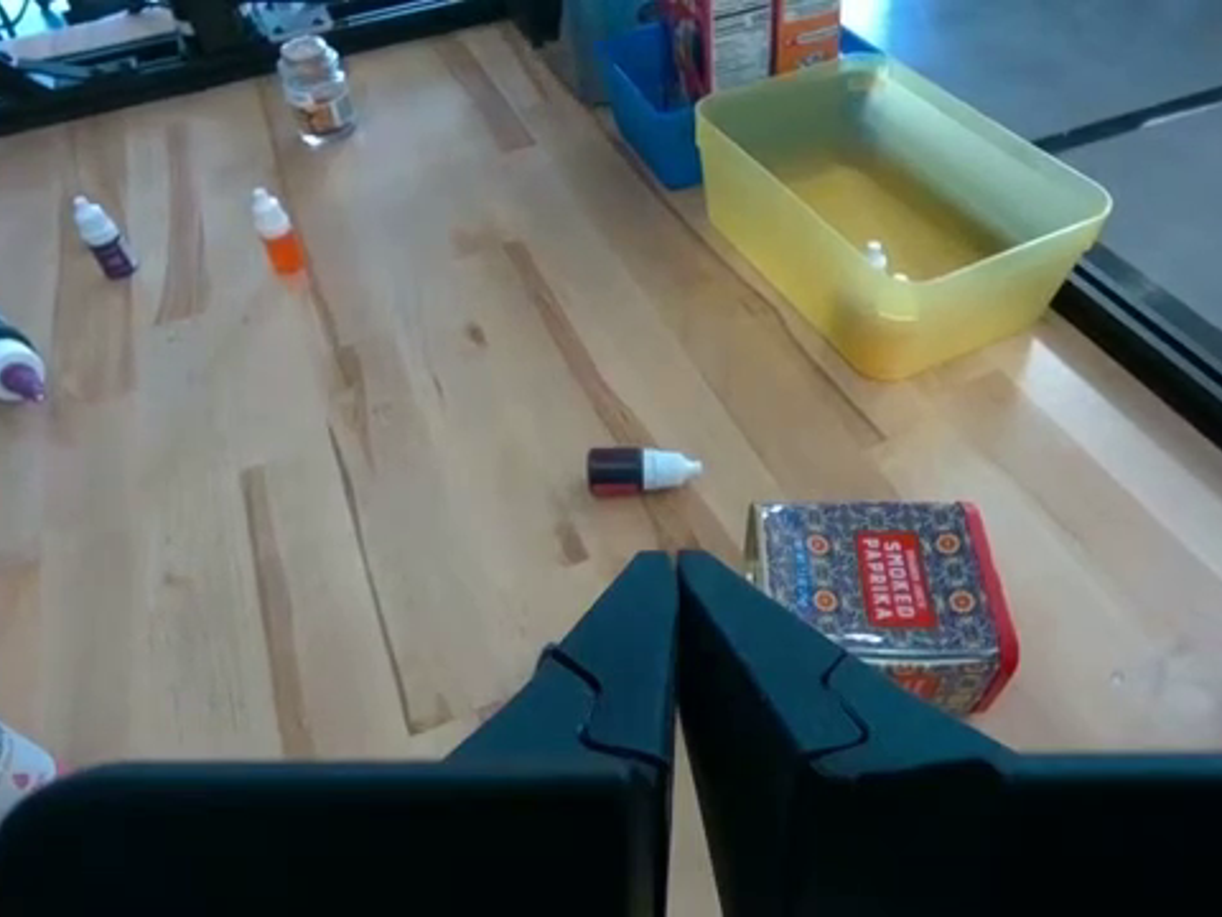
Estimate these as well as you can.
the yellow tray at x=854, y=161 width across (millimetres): 209
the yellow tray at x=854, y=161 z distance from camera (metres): 0.504
